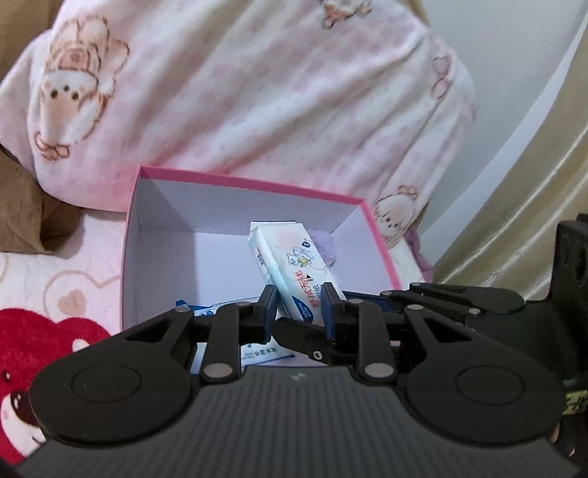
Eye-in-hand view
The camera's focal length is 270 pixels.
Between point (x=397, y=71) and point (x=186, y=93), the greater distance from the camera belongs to point (x=397, y=71).
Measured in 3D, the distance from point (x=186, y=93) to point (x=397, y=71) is 25.3 cm.
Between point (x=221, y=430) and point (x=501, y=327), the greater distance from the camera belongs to point (x=501, y=327).
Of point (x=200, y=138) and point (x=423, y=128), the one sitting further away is point (x=423, y=128).
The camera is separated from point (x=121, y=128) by 20.6 cm.
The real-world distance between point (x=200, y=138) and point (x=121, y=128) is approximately 8.6 cm.
